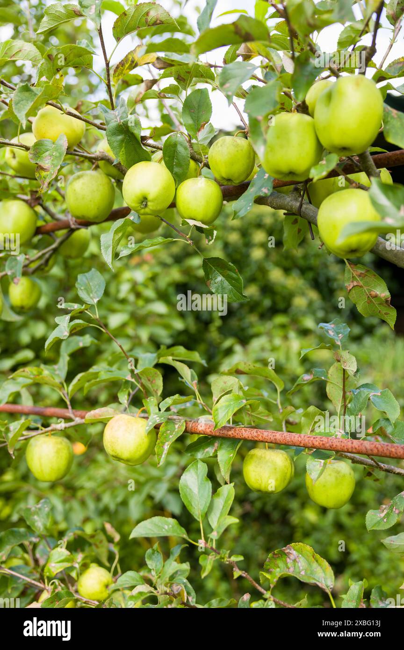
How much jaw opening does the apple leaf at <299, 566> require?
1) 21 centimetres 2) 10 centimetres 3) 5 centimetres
3)
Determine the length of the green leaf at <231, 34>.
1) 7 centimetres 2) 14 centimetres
1)
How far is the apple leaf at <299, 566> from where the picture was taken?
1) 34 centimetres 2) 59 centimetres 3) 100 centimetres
3)
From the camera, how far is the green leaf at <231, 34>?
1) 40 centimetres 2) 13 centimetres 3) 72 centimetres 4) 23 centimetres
3)
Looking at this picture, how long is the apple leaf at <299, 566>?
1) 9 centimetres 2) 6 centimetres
1)
